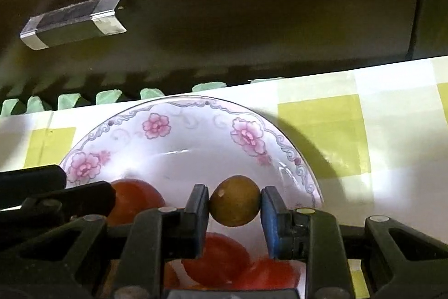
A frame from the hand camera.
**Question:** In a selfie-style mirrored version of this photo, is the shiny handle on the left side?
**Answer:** no

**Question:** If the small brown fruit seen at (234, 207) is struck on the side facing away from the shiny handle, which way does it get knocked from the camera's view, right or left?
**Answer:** left

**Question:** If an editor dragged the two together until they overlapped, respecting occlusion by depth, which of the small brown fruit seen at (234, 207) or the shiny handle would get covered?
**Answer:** the shiny handle

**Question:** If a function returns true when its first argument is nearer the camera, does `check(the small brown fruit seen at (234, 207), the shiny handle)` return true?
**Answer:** yes

